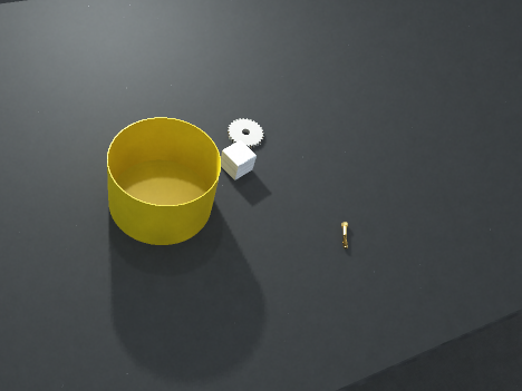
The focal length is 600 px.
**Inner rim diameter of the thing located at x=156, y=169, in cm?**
15

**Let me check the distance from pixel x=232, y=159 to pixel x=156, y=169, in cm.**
12

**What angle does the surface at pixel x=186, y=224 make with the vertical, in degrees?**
1

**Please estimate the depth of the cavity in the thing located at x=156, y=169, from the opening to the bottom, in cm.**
9

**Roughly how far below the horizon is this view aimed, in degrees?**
53

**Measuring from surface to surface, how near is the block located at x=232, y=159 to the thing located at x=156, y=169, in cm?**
4

